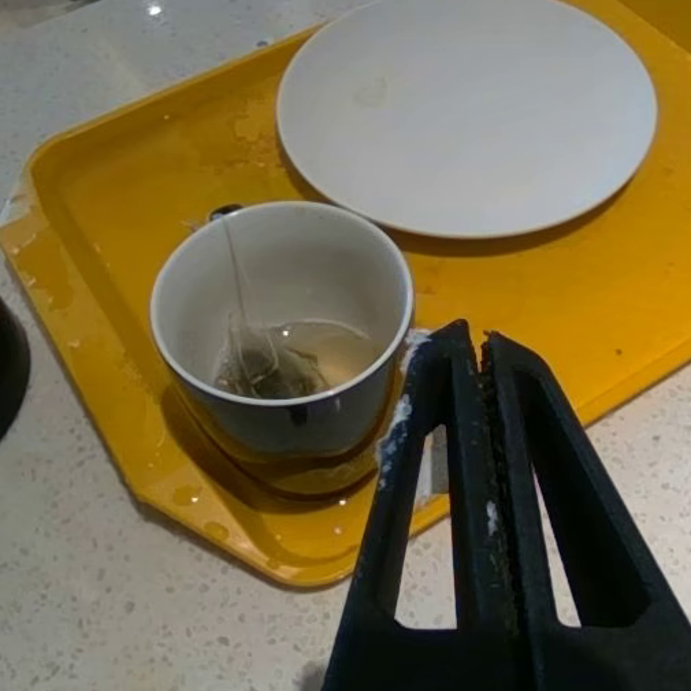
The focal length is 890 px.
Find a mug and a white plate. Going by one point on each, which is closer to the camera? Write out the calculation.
Mug: at (323, 264), depth ≈ 33.9 cm
White plate: at (464, 93), depth ≈ 49.4 cm
Depths: 33.9 < 49.4
Closer to the camera: mug
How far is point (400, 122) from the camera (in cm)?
48.1
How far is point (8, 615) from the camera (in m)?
0.345
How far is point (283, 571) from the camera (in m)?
0.338
